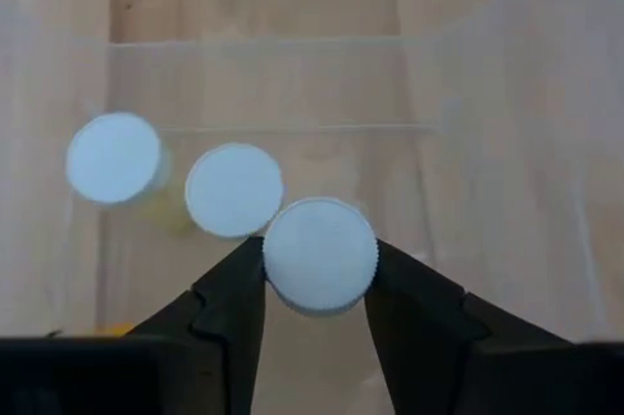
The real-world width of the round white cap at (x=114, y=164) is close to 2.6 cm.
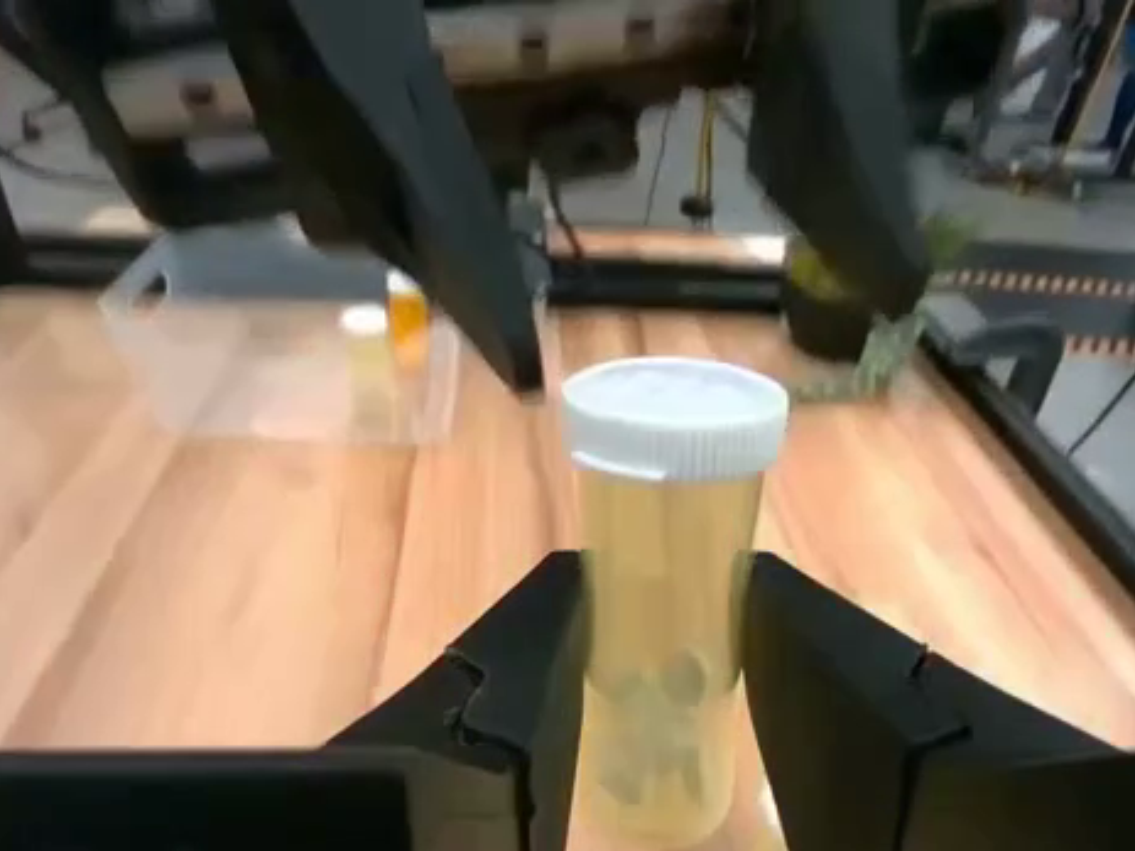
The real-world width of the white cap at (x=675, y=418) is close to 2.6 cm.
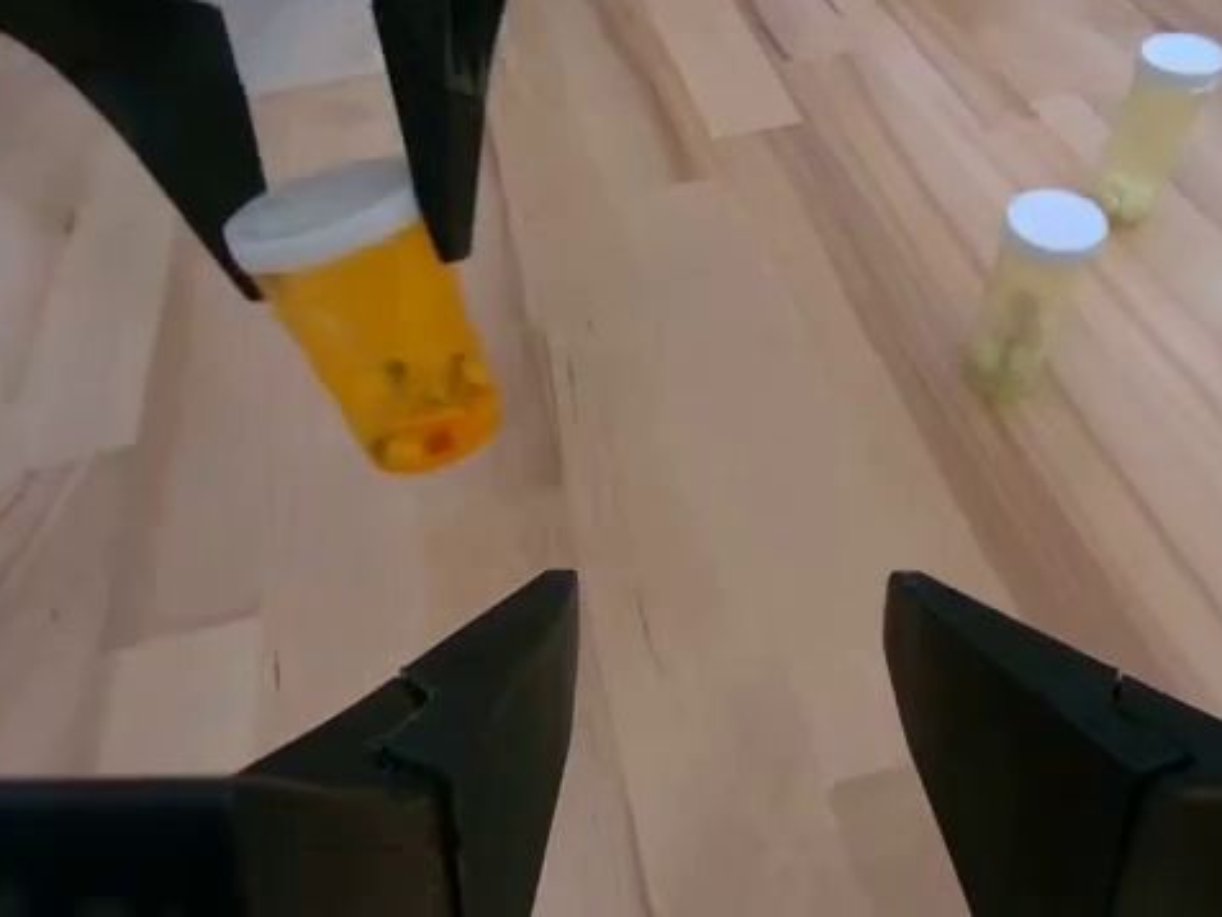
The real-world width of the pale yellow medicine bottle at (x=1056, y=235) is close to 2.4 cm.
